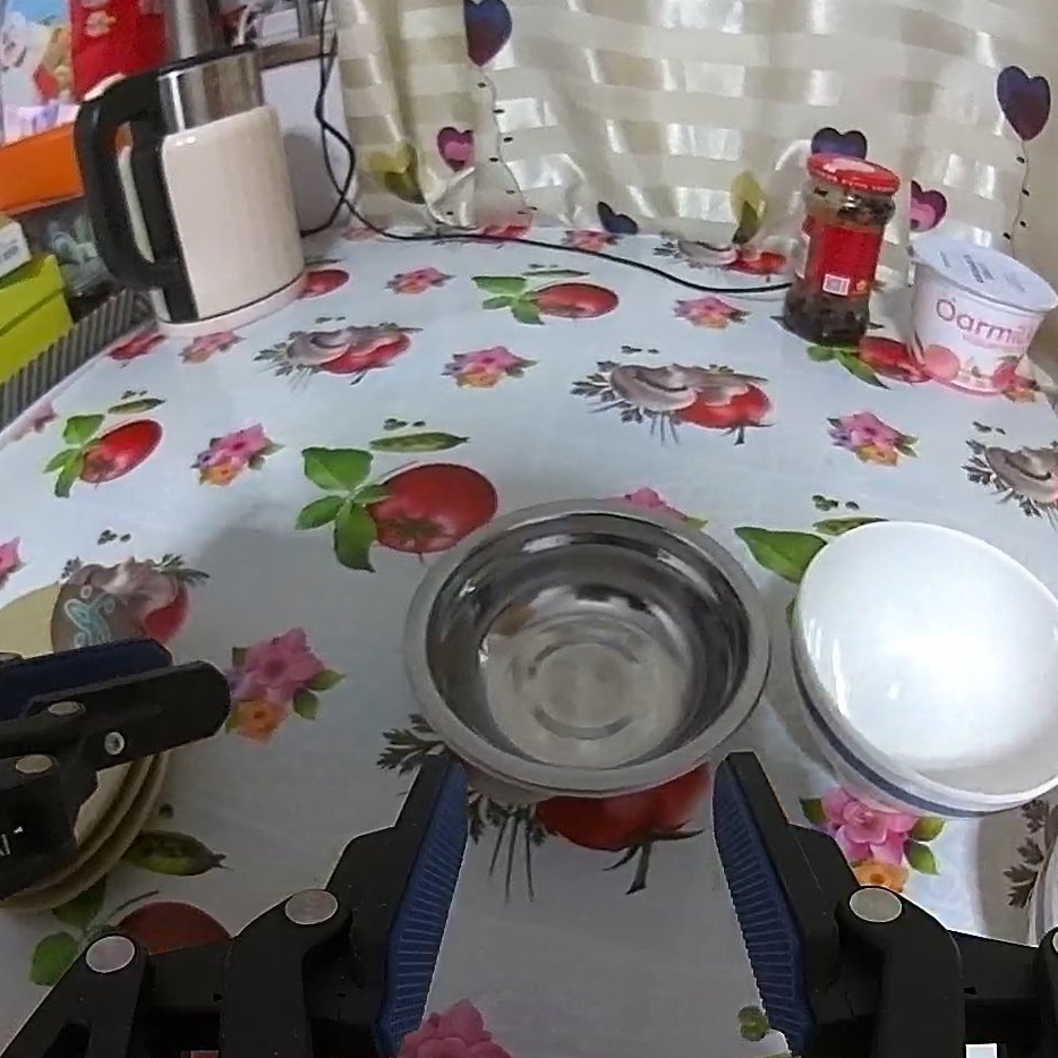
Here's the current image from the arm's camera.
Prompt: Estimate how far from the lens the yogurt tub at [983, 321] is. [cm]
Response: 39 cm

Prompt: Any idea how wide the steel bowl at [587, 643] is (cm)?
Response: 13 cm

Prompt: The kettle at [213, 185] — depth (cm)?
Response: 41 cm

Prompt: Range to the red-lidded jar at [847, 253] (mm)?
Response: 409 mm

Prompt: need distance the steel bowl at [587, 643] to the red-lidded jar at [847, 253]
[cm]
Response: 33 cm

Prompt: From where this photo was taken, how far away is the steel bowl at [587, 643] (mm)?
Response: 287 mm

